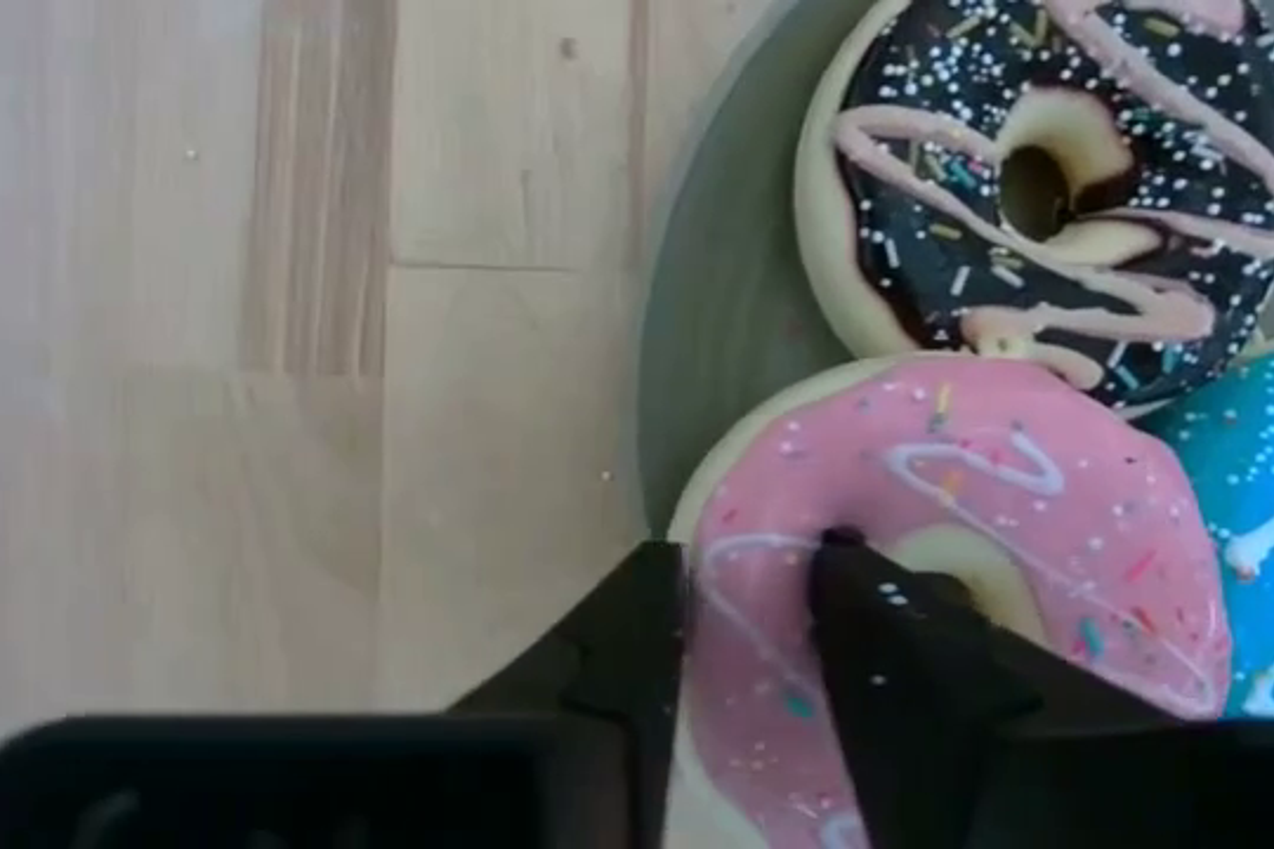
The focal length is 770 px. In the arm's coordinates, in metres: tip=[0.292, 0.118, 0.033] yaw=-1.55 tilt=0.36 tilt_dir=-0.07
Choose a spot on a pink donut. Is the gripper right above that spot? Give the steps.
Pink donut: pixel (954, 567)
Going straight down, the gripper lands at: (748, 558)
Offset right in the picture ≈ 0.024 m
Offset up in the picture ≈ 0.002 m
Picture right, in the arm's axes = (cos(yaw), sin(yaw)) = (cos(-1.55), sin(-1.55)) = (0.021, -1.000)
Picture up, in the arm's axes = (-sin(yaw), cos(yaw)) = (1.000, 0.021)
Move = offset right × picture right + offset up × picture up = 0.024 × (0.021, -1.000) + 0.002 × (1.000, 0.021) = (0.003, -0.024) m
New position = tip + move = (0.292, 0.118) + (0.003, -0.024) = (0.295, 0.094) m
Length of the move = √(0.003² + (-0.024)²) = 0.024 m
Lined up (within 0.02 m)? 0.024 ≥ 0.02, so no
